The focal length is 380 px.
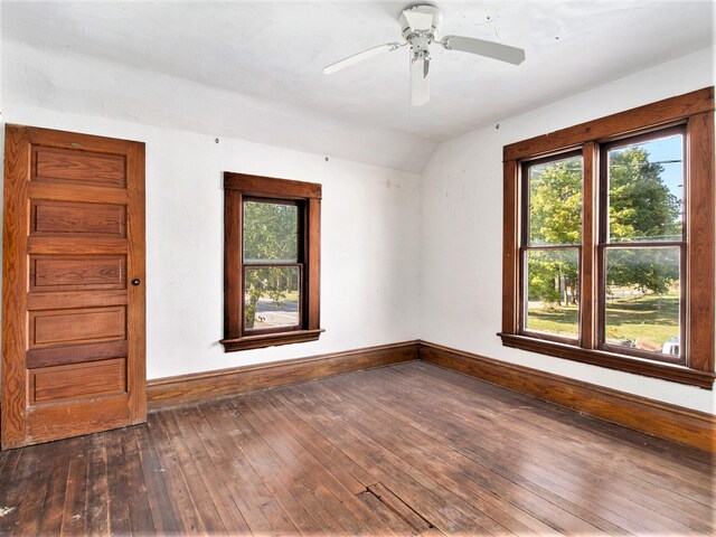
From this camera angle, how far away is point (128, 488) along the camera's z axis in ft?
7.27

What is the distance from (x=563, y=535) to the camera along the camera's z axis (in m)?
1.84

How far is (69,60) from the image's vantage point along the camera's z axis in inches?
107

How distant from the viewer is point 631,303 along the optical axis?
3.12 meters

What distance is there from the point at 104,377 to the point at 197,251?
49.9 inches

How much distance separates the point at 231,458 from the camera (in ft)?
8.35

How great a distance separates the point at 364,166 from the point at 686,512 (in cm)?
401

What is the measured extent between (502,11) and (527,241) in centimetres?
225

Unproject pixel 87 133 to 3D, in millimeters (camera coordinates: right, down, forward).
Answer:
(-2151, -1073, 3051)

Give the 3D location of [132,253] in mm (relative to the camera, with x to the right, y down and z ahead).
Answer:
(-1833, -123, 3115)

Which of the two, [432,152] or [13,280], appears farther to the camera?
[432,152]

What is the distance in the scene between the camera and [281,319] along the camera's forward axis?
418cm

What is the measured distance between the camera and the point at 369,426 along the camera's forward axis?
3.04 meters

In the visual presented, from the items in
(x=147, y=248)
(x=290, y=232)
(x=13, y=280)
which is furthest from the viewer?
(x=290, y=232)

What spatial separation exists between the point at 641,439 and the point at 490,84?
2.96 m

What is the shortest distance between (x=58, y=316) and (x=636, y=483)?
4.03m

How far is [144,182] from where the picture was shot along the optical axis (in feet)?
10.4

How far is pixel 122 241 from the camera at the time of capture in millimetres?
3076

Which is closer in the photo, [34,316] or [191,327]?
[34,316]

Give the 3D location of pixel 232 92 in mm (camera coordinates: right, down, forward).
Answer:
(-1089, -1524, 3314)

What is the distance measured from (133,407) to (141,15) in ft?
9.15

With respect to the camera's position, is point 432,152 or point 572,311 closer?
point 572,311

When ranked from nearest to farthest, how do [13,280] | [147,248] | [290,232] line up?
[13,280], [147,248], [290,232]
